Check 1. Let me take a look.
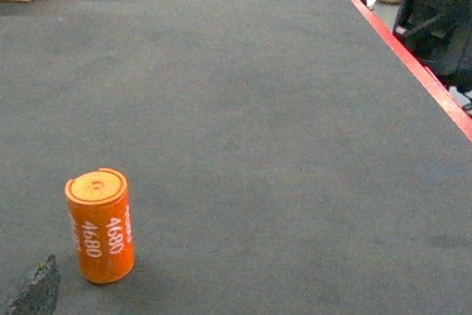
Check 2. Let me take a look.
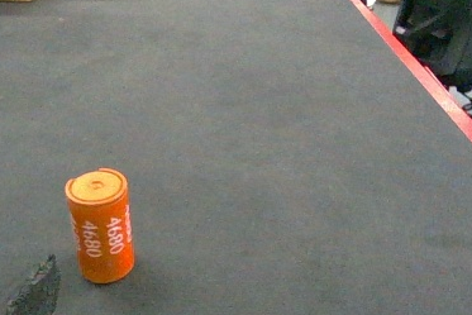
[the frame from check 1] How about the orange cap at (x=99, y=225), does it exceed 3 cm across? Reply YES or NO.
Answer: YES
